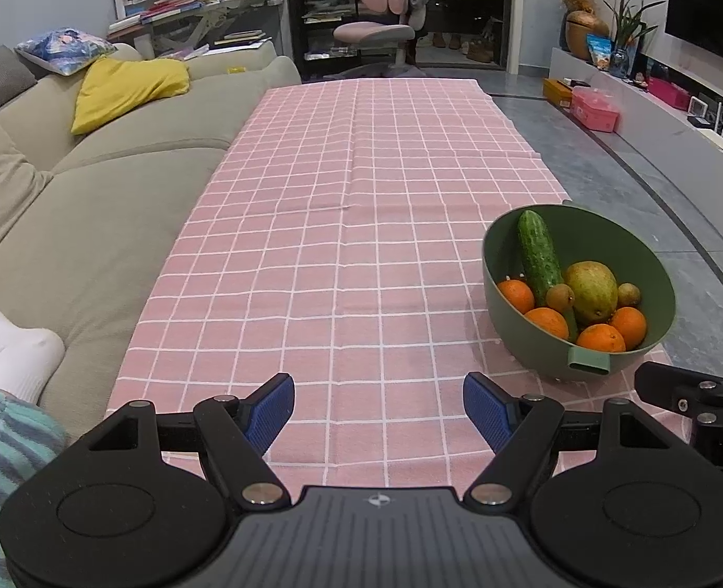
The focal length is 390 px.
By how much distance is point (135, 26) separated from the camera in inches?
50.23

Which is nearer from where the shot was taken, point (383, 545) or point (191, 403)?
point (383, 545)

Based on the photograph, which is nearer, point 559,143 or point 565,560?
point 565,560

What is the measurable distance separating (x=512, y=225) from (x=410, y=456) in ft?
0.781

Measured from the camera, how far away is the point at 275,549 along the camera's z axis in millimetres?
48

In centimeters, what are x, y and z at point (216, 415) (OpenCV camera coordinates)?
(-3.6, 3.1, 9.0)

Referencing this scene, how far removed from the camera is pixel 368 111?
790 millimetres

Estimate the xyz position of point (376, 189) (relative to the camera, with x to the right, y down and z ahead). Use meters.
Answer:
(0.021, -0.149, 0.545)

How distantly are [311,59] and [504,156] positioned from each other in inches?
91.08

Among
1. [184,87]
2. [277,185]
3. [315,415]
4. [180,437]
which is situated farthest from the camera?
[184,87]

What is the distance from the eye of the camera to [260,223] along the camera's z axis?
20.06 inches

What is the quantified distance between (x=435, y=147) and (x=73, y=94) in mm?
1242

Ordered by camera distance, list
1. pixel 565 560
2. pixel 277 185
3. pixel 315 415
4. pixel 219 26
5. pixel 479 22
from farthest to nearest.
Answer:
1. pixel 479 22
2. pixel 219 26
3. pixel 277 185
4. pixel 315 415
5. pixel 565 560

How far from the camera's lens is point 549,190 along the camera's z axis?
1.752ft

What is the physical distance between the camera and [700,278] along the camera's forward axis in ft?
2.963

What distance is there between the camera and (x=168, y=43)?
149.1cm

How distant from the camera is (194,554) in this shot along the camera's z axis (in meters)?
0.044

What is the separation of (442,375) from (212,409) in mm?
263

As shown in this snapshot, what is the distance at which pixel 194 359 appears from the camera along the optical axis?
356 millimetres

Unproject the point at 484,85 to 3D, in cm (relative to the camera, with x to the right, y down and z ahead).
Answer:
(81.6, -139.9, 225.1)

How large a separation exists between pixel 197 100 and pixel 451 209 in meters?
0.907

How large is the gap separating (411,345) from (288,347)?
4.51 inches

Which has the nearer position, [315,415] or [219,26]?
[315,415]
